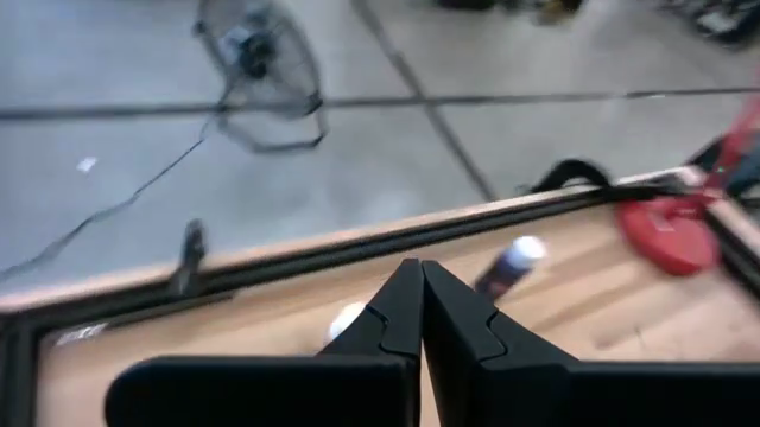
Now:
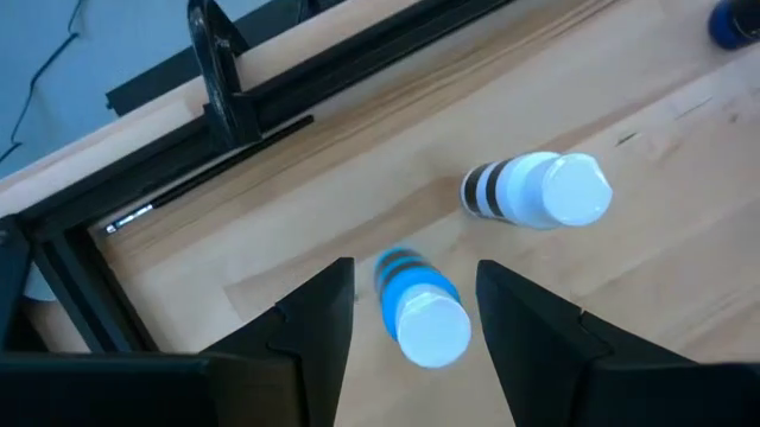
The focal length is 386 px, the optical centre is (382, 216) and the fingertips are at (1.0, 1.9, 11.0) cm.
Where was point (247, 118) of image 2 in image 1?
[195, 283]
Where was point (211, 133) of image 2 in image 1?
[169, 287]
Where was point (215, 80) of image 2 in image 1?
[184, 262]
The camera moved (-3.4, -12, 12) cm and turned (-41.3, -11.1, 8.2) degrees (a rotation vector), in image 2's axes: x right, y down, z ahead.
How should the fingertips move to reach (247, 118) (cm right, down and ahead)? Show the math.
In image 1: (195, 283)
Lens distortion: small
Corrected for the turn = (195, 283) rotated by (41.3, 11.1, -8.2) degrees = (256, 11)
Parallax in y = 11 − 118 = -107 px
Pixels from centre = 11 − 216 = -205 px
Depth = (focal length × move down − pixels from centre × move ahead) / parallax = (386 × (-12) − (-205) × 12) / (-107) = (-4632 − (-2460)) / (-107) = -2172 / (-107) = 20.3 cm
Right of the camera = (x − centre x) × depth / focal length = (247 − 382) × 20.3 / 386 = -7.1 cm
Down from the camera = (y − centre y) × depth / focal length = (118 − 216) × 20.3 / 386 = -5.2 cm
Offset = (right, down, depth) − fingertips = (-7.1, -5.2, 20.3) − (1.0, 1.9, 11.0) = (-8.1, -7.1, 9.3) cm
Is that point where the fingertips would close? no
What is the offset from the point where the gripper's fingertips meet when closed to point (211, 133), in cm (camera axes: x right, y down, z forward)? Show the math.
In image 1: (169, 287)
Lens distortion: small
Corrected for the turn = (169, 287) rotated by (41.3, 11.1, -8.2) degrees = (234, 20)
Parallax in y = 20 − 133 = -113 px
Pixels from centre = 20 − 216 = -196 px
Depth = (focal length × move down − pixels from centre × move ahead) / parallax = (386 × (-12) − (-196) × 12) / (-113) = (-4632 − (-2352)) / (-113) = -2280 / (-113) = 20.2 cm
Right of the camera = (x − centre x) × depth / focal length = (211 − 382) × 20.2 / 386 = -8.9 cm
Down from the camera = (y − centre y) × depth / focal length = (133 − 216) × 20.2 / 386 = -4.3 cm
Offset = (right, down, depth) − fingertips = (-8.9, -4.3, 20.2) − (1.0, 1.9, 11.0) = (-9.9, -6.2, 9.2) cm
Is that point where the fingertips would close? no
